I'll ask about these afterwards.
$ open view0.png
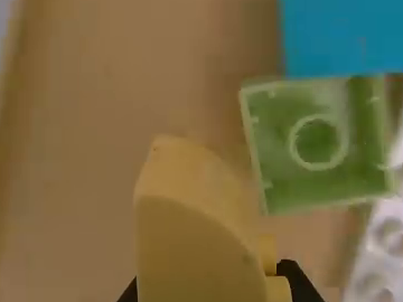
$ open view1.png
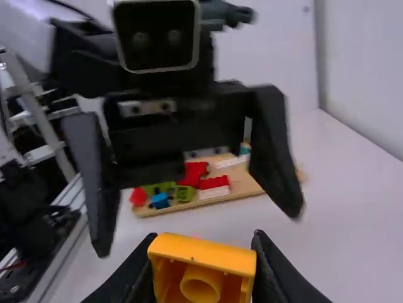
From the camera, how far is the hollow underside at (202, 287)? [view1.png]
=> 8.0 centimeters
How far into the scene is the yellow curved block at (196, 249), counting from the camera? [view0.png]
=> 6.9 centimeters
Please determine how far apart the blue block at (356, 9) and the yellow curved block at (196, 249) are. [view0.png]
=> 6.0 centimeters
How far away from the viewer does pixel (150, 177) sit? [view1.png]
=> 18.4 centimeters
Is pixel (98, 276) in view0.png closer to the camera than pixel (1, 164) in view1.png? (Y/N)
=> Y
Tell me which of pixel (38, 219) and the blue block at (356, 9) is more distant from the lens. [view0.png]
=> pixel (38, 219)
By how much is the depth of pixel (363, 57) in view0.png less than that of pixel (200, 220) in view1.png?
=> 39.0 centimeters
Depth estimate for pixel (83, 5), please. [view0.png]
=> 12.5 centimeters
